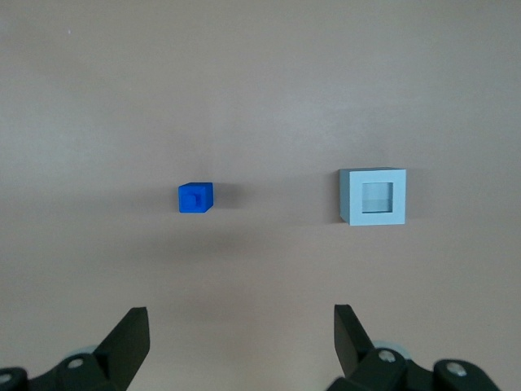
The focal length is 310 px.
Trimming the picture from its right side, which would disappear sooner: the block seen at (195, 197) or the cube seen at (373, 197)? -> The cube.
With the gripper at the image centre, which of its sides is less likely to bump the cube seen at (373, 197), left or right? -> Left.
